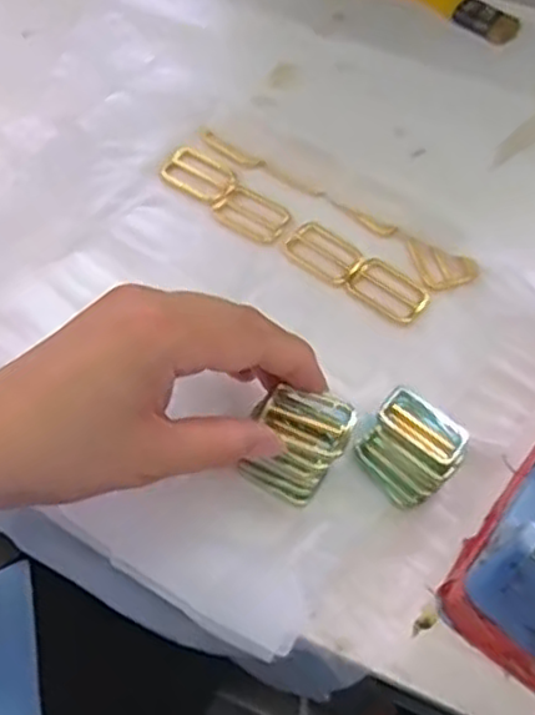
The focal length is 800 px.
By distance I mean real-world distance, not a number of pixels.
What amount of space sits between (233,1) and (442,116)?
0.590 feet

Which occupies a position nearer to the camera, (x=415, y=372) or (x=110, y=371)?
(x=110, y=371)

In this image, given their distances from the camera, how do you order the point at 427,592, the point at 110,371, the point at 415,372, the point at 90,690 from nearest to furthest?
the point at 110,371 < the point at 427,592 < the point at 415,372 < the point at 90,690

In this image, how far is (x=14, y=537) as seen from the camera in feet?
1.325

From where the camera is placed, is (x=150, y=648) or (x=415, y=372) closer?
(x=415, y=372)

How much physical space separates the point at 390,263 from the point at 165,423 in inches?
7.98

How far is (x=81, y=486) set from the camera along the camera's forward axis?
32.8 cm

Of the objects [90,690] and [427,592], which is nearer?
[427,592]

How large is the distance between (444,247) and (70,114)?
248 millimetres

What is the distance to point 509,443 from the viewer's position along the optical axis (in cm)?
41.4

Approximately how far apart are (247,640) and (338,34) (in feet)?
1.405

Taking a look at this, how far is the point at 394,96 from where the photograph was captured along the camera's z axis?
0.549m

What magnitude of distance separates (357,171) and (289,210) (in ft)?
0.174

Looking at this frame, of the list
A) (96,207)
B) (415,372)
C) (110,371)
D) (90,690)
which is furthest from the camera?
(90,690)

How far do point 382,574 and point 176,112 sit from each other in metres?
0.316

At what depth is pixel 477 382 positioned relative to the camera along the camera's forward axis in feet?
1.421

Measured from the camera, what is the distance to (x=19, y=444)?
0.314 m

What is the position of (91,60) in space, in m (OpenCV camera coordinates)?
(-0.115, -0.194, 0.530)

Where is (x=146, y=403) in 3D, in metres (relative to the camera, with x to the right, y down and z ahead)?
(-0.049, 0.019, 0.324)

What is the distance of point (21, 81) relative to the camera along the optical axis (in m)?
0.539

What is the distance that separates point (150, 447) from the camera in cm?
33.1

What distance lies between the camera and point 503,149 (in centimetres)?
52.5

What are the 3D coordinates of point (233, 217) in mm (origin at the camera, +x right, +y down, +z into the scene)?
(-21, -85, 494)
